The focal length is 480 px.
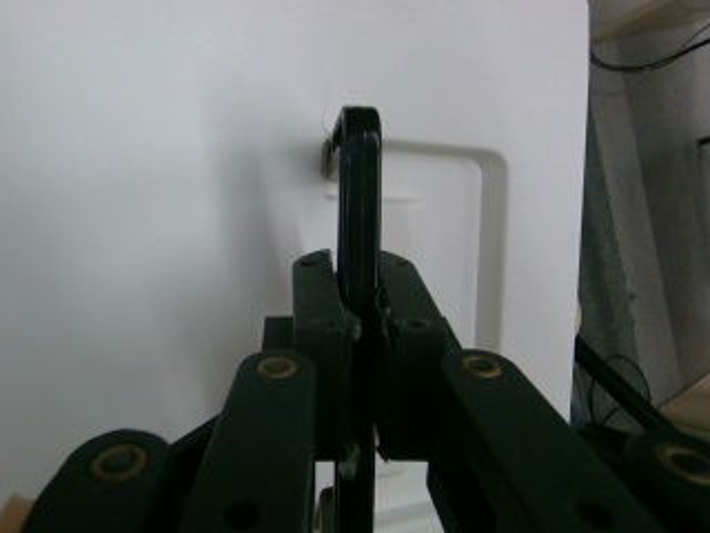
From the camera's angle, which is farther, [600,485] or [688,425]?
[688,425]

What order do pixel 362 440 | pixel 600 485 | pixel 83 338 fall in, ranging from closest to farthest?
pixel 600 485 → pixel 362 440 → pixel 83 338

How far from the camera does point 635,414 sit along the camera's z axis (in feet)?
3.925

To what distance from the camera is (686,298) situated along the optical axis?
161.0cm

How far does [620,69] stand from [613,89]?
68 millimetres

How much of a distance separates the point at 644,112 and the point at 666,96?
0.402 feet

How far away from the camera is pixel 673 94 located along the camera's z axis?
1.576m

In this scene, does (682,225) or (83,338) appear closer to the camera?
(83,338)

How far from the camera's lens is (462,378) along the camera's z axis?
0.070 metres

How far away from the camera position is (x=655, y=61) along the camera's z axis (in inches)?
60.40

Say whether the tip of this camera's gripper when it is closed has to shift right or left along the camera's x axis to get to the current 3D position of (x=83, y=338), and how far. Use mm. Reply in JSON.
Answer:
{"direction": "left", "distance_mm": 76}

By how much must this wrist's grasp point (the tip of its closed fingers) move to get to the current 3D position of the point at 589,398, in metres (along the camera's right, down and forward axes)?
(0.629, 0.350, 1.248)

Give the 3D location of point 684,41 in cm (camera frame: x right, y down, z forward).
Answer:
(102.3, -70.4, 160.1)

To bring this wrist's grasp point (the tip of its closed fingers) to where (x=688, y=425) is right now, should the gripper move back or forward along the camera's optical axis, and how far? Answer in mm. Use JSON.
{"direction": "forward", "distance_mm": 1351}

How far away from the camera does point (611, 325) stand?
1432mm

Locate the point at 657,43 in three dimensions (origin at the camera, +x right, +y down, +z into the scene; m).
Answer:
(0.909, -0.674, 1.539)

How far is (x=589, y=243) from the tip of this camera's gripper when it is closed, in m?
1.428

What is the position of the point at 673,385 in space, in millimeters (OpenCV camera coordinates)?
(979, 368, 1582)

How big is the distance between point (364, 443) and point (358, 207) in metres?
0.041

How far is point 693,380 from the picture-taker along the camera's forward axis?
64.28 inches

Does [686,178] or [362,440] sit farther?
[686,178]

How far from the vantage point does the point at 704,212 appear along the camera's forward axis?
1.650 metres

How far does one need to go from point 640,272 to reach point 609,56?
2.054ft

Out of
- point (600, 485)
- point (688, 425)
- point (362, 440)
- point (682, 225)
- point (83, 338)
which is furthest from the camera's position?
point (682, 225)

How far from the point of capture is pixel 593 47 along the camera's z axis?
4.591ft

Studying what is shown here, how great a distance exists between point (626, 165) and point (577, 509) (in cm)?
164.0

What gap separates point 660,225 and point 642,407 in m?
0.627
